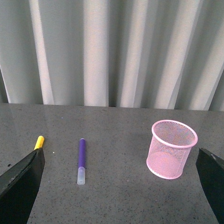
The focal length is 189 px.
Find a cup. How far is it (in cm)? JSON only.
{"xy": [172, 149], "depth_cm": 35.1}
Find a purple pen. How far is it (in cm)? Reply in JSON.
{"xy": [81, 161], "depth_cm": 42.5}
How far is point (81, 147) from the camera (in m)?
0.46
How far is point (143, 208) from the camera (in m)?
0.34
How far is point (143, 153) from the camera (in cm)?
46.3
